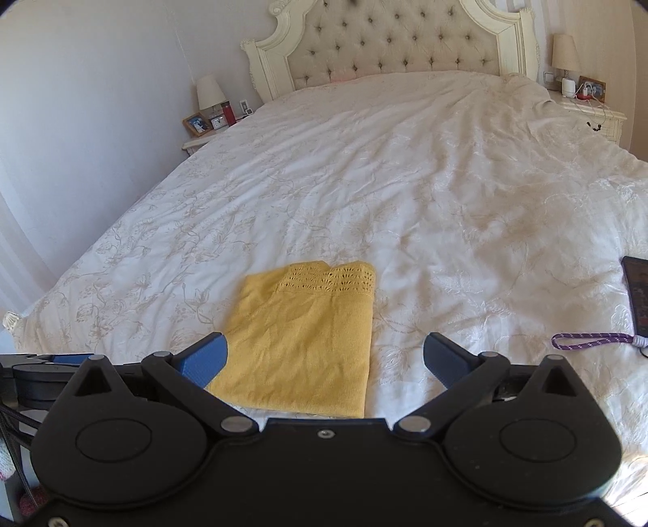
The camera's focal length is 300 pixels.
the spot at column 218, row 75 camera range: 1.767 metres
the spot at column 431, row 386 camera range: 0.307 metres
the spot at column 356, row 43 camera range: 1.418 metres
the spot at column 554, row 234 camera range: 0.358 metres
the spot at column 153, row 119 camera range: 1.553 metres
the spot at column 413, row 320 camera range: 0.377 metres
